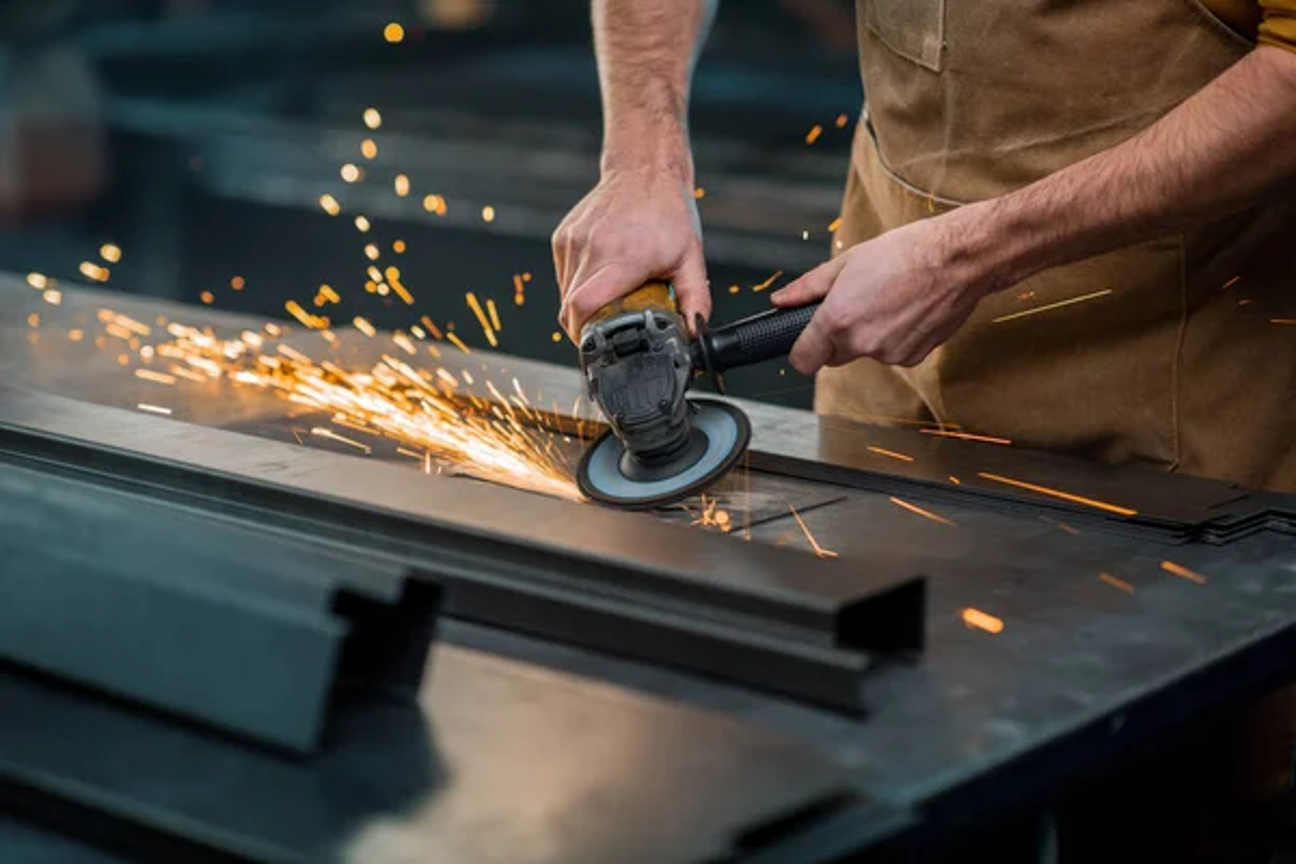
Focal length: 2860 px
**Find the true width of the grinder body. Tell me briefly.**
Somewhere near 0.07m.

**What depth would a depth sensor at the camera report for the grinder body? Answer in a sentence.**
It's 1.93m away.

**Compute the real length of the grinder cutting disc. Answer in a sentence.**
I make the grinder cutting disc about 0.12m.

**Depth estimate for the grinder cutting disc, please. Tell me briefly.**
Around 1.96m.

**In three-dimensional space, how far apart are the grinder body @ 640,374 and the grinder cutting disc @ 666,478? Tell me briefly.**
About 0.08m, straight-line.

